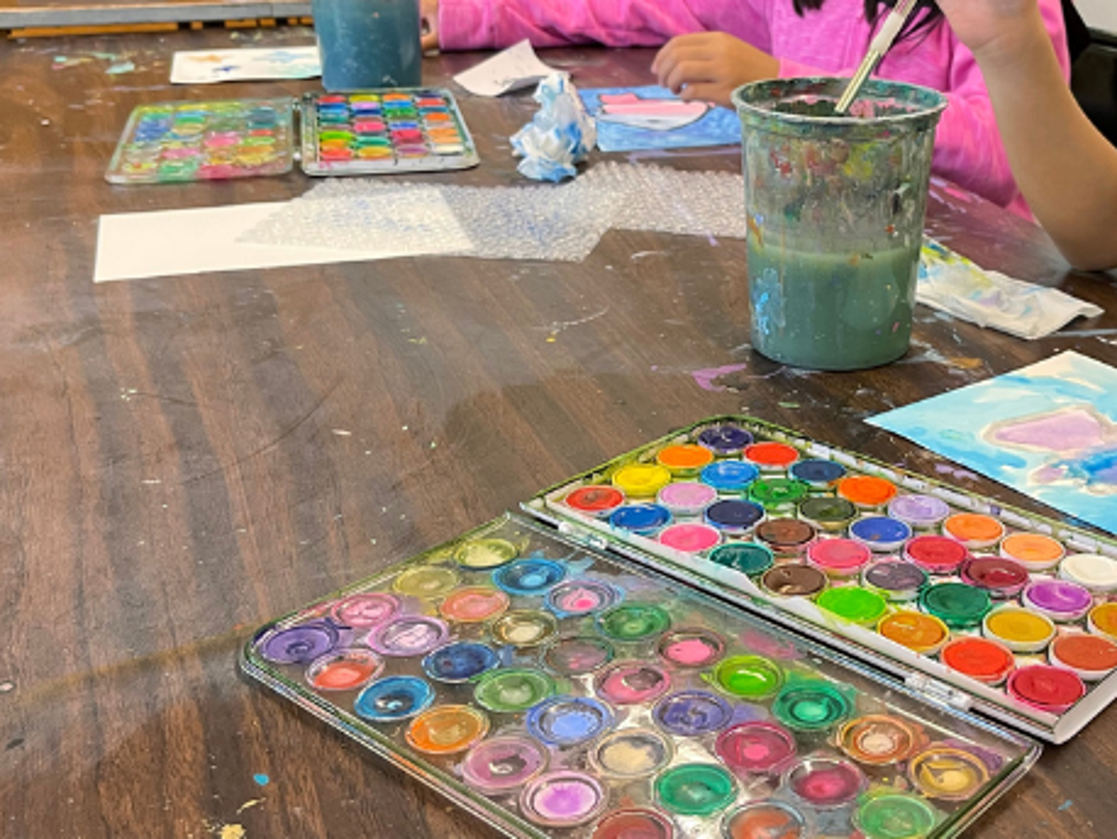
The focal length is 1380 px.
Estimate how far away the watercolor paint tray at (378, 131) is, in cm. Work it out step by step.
Edge pixels: (299, 136), (467, 128)
Physical size ≈ 14.4 cm
Size in the image = √((467 - 299)² + (136 - 128)²) = 168 px
Depth = focal length × physical size / size in the image = 1380 × 14.4 / 168 = 118.3 cm
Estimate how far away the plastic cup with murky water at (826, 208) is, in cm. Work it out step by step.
Edge pixels: (839, 78), (839, 372)
Physical size ≈ 15.5 cm
Size in the image = 372 - 78 = 294 px
Depth = focal length × physical size / size in the image = 1380 × 15.5 / 294 = 72.8 cm
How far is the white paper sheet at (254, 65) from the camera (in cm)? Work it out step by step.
Edge pixels: (170, 68), (320, 61)
Physical size ≈ 15.6 cm
Size in the image = √((320 - 170)² + (68 - 61)²) = 150 px
Depth = focal length × physical size / size in the image = 1380 × 15.6 / 150 = 143.5 cm
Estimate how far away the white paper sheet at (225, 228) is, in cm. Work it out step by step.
Edge pixels: (92, 273), (381, 252)
Physical size ≈ 19.2 cm
Size in the image = √((381 - 92)² + (273 - 252)²) = 290 px
Depth = focal length × physical size / size in the image = 1380 × 19.2 / 290 = 91.4 cm
